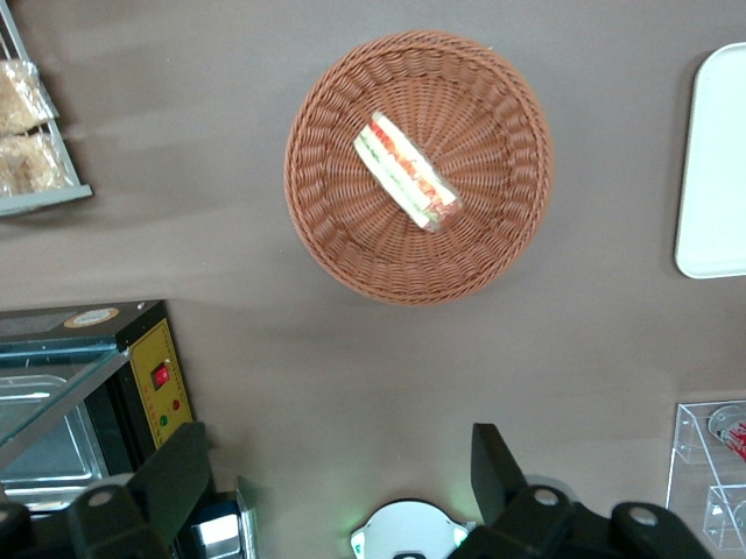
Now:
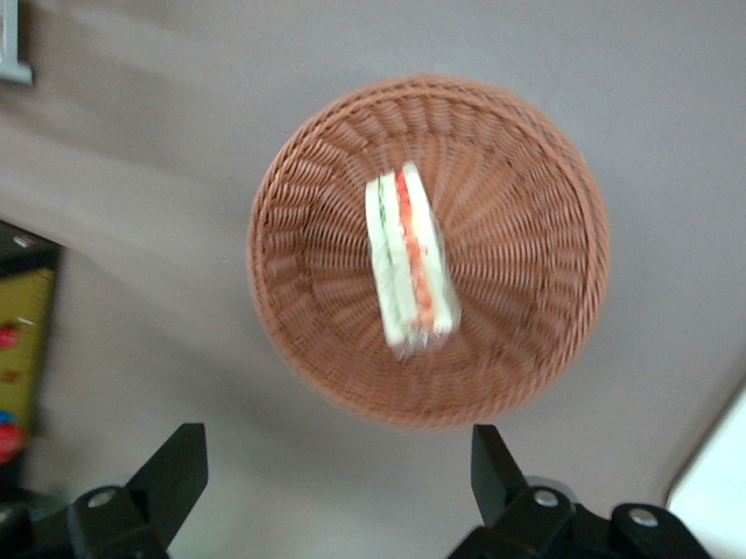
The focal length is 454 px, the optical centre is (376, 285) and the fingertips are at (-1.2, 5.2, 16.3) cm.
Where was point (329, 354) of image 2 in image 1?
[385, 274]
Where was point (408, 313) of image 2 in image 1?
[423, 203]
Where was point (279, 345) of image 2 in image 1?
[349, 281]
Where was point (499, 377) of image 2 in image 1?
[509, 229]
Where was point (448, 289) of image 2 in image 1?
[442, 180]
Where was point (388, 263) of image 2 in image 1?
[394, 181]
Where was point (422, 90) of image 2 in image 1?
[358, 58]
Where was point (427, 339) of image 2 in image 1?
[443, 213]
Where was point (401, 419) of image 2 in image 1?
[456, 289]
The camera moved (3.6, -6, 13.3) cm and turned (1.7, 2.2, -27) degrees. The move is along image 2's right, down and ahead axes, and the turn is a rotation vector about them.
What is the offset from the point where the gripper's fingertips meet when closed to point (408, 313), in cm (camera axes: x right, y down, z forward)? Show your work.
Same point in image 1: (423, 203)
Lens distortion: small
With the camera's turn undone = (423, 203) rotated by (-1.7, -2.2, 27) degrees = (435, 243)
Disparity in y = 243 - 313 = -70 px
Pixels from centre = 243 - 285 = -42 px
Depth = (focal length · move down - pixels from centre · move ahead) / disparity = (454 · (-6) - (-42) · 13.3) / (-70) = (-2724 - (-558.6)) / (-70) = -2165.4 / (-70) = 30.9 cm
Right of the camera = (x - centre x) · depth / focal length = (408 - 376) · 30.9 / 454 = 2.2 cm
Down from the camera = (y - centre y) · depth / focal length = (313 - 285) · 30.9 / 454 = 1.9 cm
From the fingertips = (right, down, depth) - fingertips = (2.2, 1.9, 30.9) - (-1.2, 5.2, 16.3) = (3.4, -3.3, 14.6) cm
Between the fingers? no
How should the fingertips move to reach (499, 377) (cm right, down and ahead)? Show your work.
Same point in image 1: (509, 229)
Lens distortion: small
With the camera's turn undone = (509, 229) rotated by (-1.7, -2.2, 27) degrees = (498, 304)
Disparity in y = 304 - 377 = -73 px
Pixels from centre = 304 - 285 = 19 px
Depth = (focal length · move down - pixels from centre · move ahead) / disparity = (454 · (-6) - 19 · 13.3) / (-73) = (-2724 - 252.7) / (-73) = -2976.7 / (-73) = 40.8 cm
Right of the camera = (x - centre x) · depth / focal length = (499 - 376) · 40.8 / 454 = 11.1 cm
Down from the camera = (y - centre y) · depth / focal length = (377 - 285) · 40.8 / 454 = 8.3 cm
From the fingertips = (right, down, depth) - fingertips = (11.1, 8.3, 40.8) - (-1.2, 5.2, 16.3) = (12.3, 3.1, 24.5) cm
Between the fingers? no
